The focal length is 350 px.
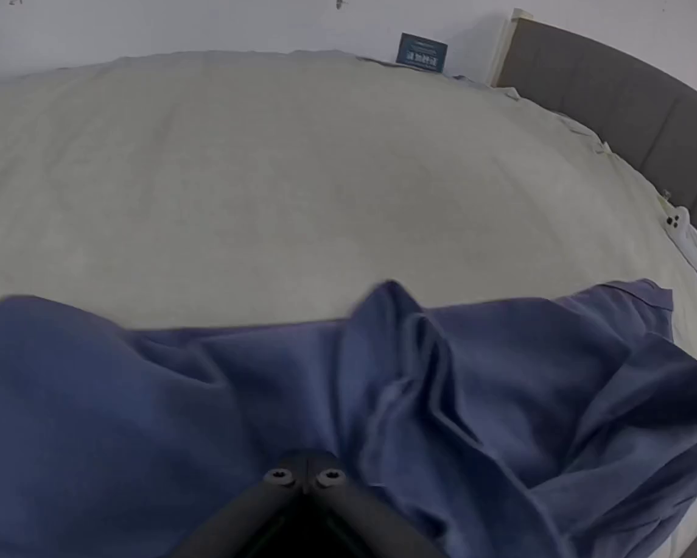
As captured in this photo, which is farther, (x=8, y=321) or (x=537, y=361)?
(x=537, y=361)

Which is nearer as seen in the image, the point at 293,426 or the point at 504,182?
the point at 293,426

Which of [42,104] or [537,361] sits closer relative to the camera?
[537,361]

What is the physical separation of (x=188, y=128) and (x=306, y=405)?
30.0 cm

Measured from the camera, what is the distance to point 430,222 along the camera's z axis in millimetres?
261

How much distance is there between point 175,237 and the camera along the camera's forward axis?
18.8 cm

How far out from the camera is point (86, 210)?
18.7cm

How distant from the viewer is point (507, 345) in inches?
6.54

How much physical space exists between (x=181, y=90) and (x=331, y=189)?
0.316 meters

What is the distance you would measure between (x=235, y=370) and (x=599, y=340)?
0.191 metres

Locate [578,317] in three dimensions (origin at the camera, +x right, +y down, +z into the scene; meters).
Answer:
(0.132, 0.020, 0.170)

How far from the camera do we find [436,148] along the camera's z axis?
37.9 cm

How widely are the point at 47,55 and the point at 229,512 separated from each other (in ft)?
4.077

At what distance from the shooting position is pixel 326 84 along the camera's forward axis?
505 millimetres

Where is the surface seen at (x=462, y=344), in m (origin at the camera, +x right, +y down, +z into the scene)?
(0.056, 0.031, 0.160)

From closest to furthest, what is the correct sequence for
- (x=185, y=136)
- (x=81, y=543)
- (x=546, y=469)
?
(x=81, y=543) < (x=546, y=469) < (x=185, y=136)

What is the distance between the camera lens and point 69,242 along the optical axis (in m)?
0.164

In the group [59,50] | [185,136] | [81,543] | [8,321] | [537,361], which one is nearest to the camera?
[81,543]

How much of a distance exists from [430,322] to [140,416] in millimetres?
126

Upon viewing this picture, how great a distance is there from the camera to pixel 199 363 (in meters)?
0.121

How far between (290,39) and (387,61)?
0.323 m

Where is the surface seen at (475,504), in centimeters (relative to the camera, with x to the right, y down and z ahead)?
(5.2, 8.5, 11.0)

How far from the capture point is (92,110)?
0.315 m
